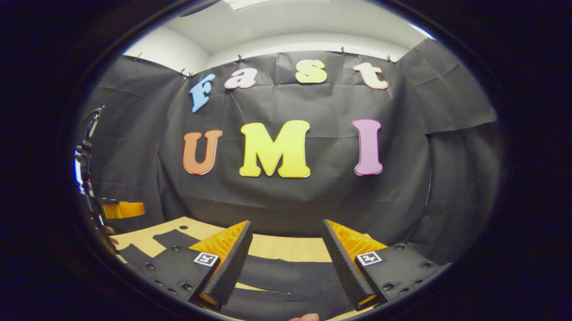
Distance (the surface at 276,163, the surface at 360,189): 46.9 centimetres
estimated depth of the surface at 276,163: 73.0 centimetres
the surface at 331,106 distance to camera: 75.7 centimetres
